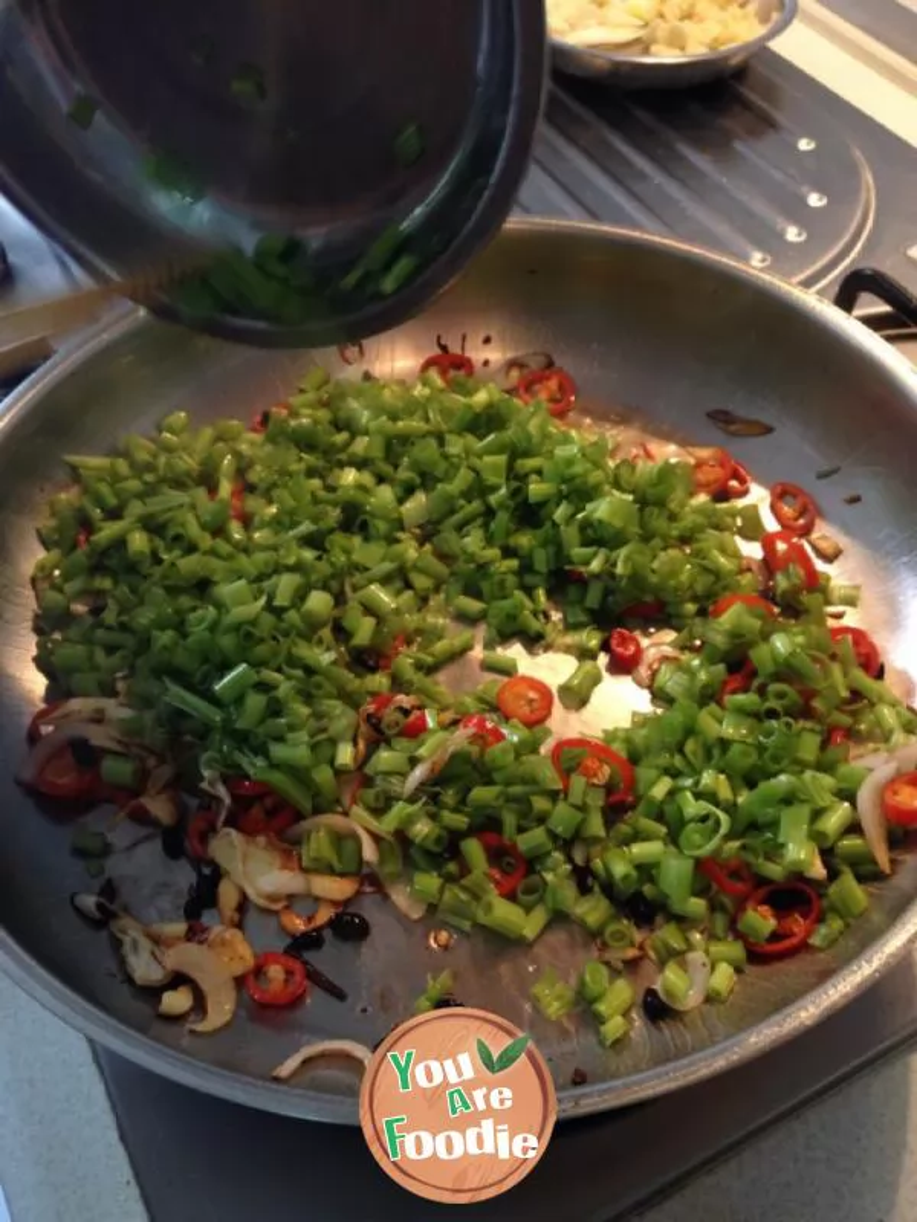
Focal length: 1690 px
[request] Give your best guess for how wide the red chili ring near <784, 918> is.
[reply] 19 mm or so.
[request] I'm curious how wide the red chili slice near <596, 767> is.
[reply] Somewhere near 17 mm.
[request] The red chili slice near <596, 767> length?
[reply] I make the red chili slice near <596, 767> about 25 mm.
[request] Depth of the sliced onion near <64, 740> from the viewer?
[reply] That's 473 mm.
